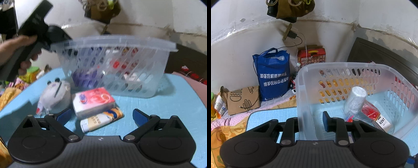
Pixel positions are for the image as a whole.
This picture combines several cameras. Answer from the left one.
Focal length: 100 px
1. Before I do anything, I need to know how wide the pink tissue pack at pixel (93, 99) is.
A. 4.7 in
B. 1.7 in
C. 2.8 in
C
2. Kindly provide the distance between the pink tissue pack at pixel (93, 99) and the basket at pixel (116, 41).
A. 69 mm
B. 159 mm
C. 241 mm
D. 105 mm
D
